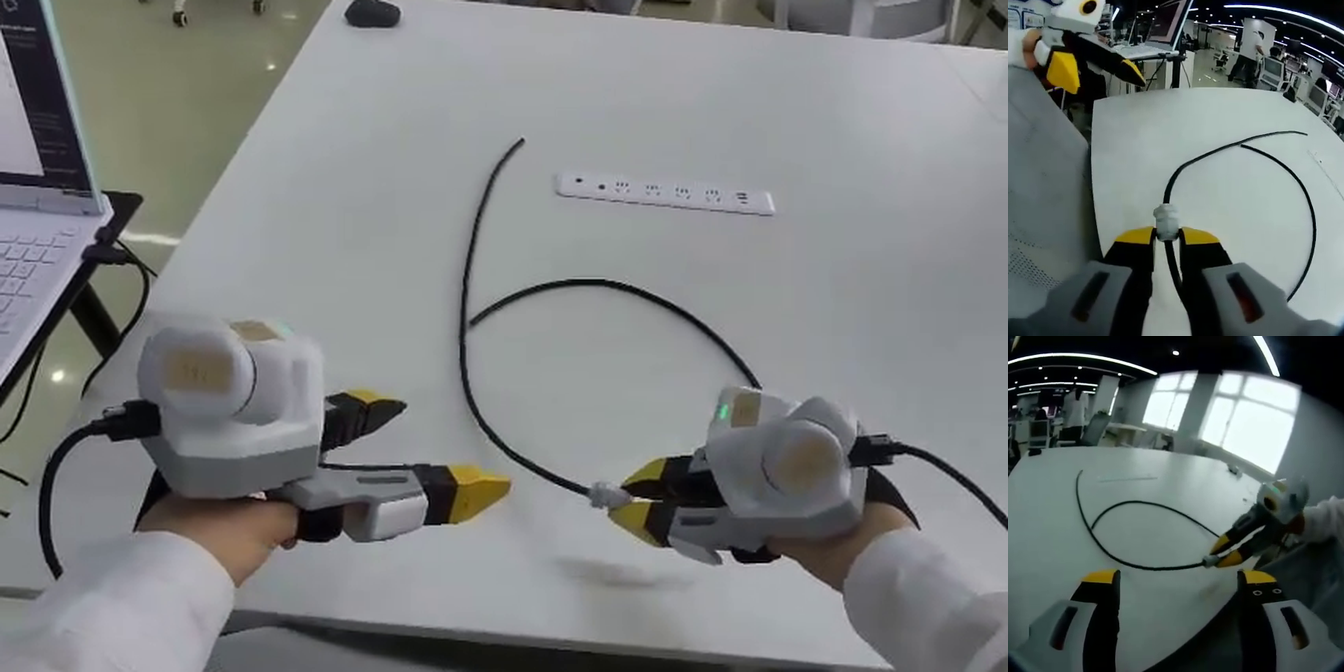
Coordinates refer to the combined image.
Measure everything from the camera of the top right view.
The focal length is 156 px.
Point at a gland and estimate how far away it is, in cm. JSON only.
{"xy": [1166, 220], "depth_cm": 12.0}
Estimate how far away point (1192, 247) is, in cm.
8.1
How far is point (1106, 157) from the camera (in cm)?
28.9
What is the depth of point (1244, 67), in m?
2.819
